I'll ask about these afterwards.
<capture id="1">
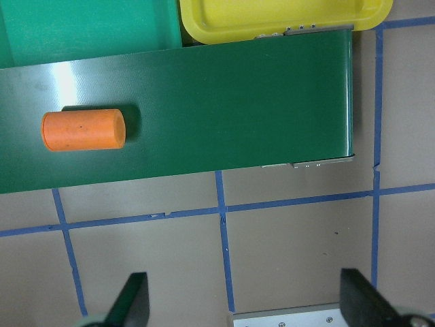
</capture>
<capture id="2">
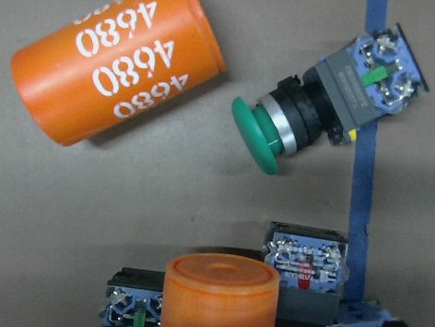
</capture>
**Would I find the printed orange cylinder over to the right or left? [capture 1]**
left

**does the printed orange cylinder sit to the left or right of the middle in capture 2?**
left

